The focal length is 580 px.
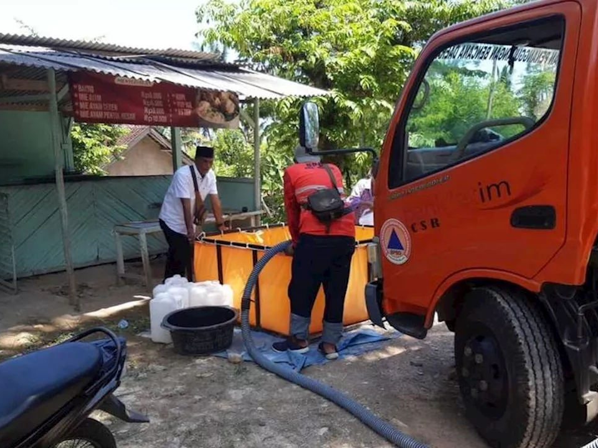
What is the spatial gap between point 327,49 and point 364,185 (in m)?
3.02

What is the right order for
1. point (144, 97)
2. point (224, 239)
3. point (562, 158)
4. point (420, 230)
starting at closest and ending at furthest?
point (562, 158), point (420, 230), point (224, 239), point (144, 97)

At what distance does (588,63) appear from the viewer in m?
2.54

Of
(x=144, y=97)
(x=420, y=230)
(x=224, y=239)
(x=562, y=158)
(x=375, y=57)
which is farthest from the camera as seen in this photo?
(x=375, y=57)

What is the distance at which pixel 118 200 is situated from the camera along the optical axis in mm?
8710

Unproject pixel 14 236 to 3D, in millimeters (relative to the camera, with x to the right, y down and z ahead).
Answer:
(-3678, 156, 7519)

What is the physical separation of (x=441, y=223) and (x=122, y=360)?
1805 millimetres

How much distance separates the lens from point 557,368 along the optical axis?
2891mm

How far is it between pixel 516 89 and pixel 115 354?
2420 mm

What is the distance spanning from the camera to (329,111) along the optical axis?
33.0 ft

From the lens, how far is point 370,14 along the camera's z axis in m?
10.4

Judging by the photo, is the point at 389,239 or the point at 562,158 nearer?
the point at 562,158

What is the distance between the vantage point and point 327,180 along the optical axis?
4481 mm

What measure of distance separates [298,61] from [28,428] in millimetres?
8867

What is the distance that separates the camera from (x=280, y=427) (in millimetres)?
3556

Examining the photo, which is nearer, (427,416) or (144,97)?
(427,416)

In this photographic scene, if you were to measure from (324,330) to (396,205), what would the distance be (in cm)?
152

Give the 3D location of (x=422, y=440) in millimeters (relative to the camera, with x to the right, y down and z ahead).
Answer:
(706, 1243, 3354)

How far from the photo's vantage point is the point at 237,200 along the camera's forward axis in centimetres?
955

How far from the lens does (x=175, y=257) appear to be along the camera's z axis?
6.24 m

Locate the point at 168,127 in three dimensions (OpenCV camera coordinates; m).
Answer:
(-1.74, -1.29, 7.77)

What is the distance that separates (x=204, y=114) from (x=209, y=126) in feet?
0.68

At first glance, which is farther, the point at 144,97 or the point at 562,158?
the point at 144,97
